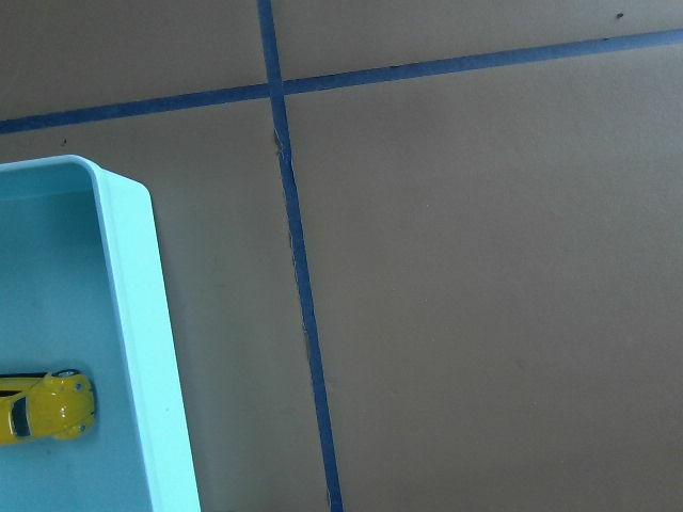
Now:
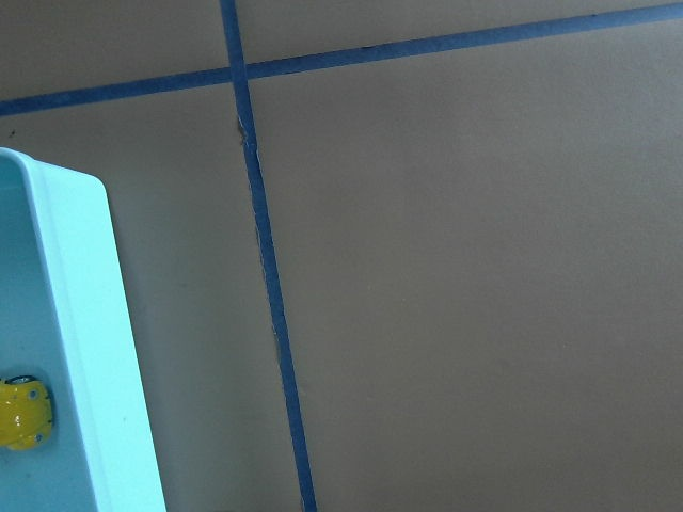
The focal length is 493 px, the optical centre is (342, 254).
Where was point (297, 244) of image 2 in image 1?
[327, 248]
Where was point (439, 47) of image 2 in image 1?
[461, 67]
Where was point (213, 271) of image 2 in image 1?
[249, 273]
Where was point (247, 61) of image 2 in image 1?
[284, 78]
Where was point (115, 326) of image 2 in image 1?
[159, 323]
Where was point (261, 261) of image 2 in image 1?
[294, 264]
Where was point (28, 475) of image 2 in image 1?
[68, 464]
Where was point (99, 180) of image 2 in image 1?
[145, 187]
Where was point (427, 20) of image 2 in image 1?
[451, 42]
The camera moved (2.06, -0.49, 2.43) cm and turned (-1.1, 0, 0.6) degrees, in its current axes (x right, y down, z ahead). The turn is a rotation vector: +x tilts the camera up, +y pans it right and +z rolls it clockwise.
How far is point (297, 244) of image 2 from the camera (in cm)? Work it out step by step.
Same point in image 1: (327, 248)
Lens distortion: small
Without the rotation = (327, 248) rotated by (1.1, 0, -0.6) degrees = (327, 239)
Shift in x = 327 - 297 = 30 px
Pixels from centre = 327 - 342 = -15 px
Depth = (focal length · move right - pixels from centre · move ahead) / shift = (493 · 2.06 - (-15) · 2.43) / 30 = (1015.58 - (-36.45)) / 30 = 1052.03 / 30 = 35.1 cm
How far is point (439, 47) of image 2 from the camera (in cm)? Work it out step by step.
Same point in image 1: (461, 67)
Lens distortion: small
Without the rotation = (461, 67) rotated by (1.1, 0, -0.6) degrees = (460, 55)
Shift in x = 460 - 439 = 21 px
Pixels from centre = 460 - 342 = 118 px
Depth = (focal length · move right - pixels from centre · move ahead) / shift = (493 · 2.06 - 118 · 2.43) / 21 = (1015.58 - 286.74) / 21 = 728.84 / 21 = 34.7 cm
